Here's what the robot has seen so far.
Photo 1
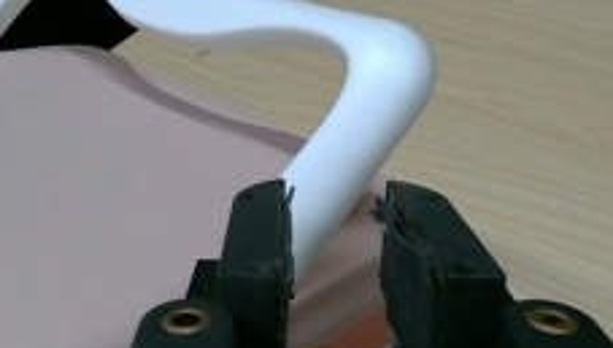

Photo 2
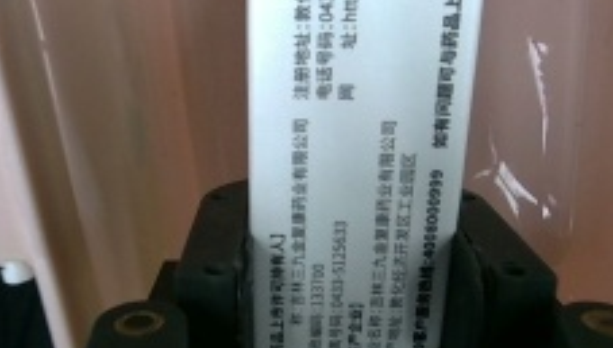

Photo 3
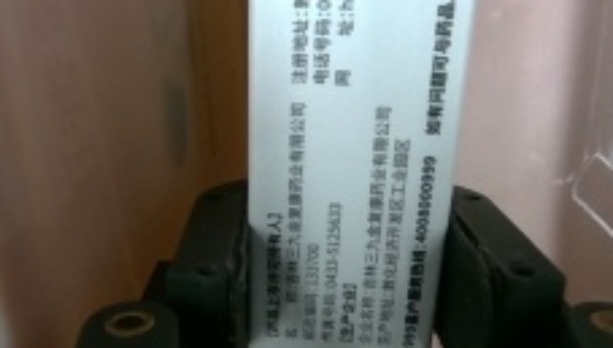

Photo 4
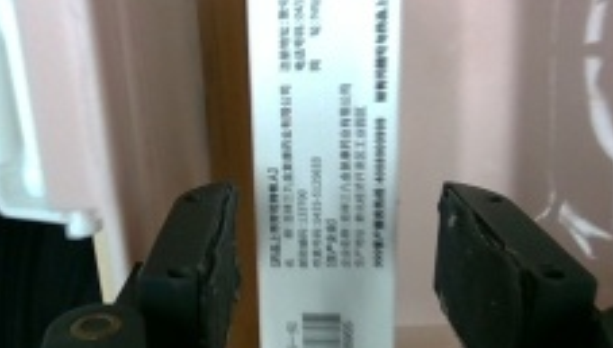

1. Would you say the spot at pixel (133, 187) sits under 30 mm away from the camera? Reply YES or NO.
NO
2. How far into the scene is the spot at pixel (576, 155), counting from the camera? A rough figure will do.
Approximately 209 mm.
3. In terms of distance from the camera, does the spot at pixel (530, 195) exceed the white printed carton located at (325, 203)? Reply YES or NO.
YES
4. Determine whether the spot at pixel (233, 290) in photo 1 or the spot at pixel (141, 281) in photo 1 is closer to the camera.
The spot at pixel (233, 290) in photo 1 is the nearer one.
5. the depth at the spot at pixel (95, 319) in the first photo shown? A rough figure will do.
98 mm, roughly.
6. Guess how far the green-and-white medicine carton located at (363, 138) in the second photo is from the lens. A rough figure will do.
The camera is 84 mm from the green-and-white medicine carton located at (363, 138) in the second photo.
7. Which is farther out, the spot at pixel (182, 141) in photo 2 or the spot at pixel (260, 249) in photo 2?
It would be the spot at pixel (182, 141) in photo 2.
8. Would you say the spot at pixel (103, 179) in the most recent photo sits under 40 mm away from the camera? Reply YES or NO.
NO
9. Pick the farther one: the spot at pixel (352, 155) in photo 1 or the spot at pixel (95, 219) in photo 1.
The spot at pixel (95, 219) in photo 1 is deeper.
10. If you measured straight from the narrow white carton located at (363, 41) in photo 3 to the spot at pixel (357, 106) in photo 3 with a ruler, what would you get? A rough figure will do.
It's about 9 mm.
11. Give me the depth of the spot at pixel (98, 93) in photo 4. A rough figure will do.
81 mm.
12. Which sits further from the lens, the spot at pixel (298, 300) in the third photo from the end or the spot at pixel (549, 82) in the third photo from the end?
The spot at pixel (549, 82) in the third photo from the end, it's more distant.
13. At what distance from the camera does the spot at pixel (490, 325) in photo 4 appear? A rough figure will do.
Around 80 mm.
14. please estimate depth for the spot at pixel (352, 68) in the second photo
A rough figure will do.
That's 81 mm.
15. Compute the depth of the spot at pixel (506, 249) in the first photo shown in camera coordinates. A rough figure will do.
344 mm or so.
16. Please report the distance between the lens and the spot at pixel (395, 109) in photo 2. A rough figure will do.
Roughly 83 mm.
